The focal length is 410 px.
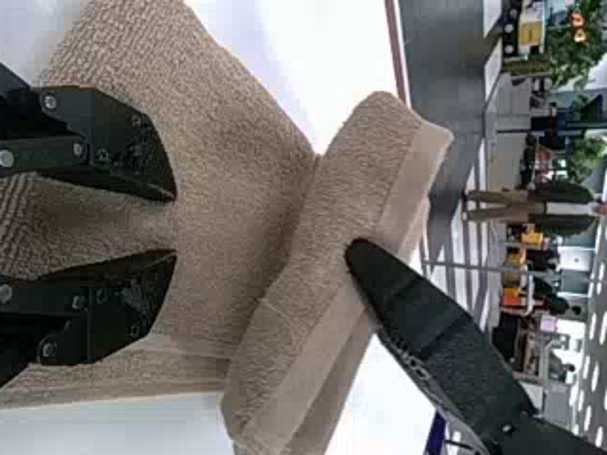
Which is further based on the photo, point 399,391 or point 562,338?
point 562,338

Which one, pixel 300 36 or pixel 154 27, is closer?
pixel 154 27

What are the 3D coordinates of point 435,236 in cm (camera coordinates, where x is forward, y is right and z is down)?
(400.8, 130.0, 8.4)

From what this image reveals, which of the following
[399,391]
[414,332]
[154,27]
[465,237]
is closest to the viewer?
[414,332]

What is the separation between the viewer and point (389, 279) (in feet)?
0.52

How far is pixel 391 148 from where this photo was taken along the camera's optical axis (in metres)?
0.18

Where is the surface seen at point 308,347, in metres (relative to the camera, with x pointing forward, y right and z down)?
(0.157, 0.002, 0.046)

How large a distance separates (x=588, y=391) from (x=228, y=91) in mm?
11519

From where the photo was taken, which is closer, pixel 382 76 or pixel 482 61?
pixel 382 76

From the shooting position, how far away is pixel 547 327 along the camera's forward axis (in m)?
9.09

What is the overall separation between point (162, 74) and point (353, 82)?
23.7 cm

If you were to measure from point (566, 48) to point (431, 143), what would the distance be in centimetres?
916.4

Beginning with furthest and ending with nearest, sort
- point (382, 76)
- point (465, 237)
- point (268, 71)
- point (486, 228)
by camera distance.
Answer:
1. point (486, 228)
2. point (465, 237)
3. point (382, 76)
4. point (268, 71)

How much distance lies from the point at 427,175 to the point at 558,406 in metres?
9.99

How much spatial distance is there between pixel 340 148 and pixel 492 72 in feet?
24.44

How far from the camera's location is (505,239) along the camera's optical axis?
844.1 cm

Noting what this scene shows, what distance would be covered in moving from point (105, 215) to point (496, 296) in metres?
9.13

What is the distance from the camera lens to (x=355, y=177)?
18.0 centimetres

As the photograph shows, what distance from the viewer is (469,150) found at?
517.0 centimetres

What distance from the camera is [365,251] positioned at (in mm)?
166

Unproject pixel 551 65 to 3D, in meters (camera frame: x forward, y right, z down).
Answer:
(7.310, 4.532, -2.971)

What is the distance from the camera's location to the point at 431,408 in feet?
2.49

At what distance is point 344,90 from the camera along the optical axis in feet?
1.29
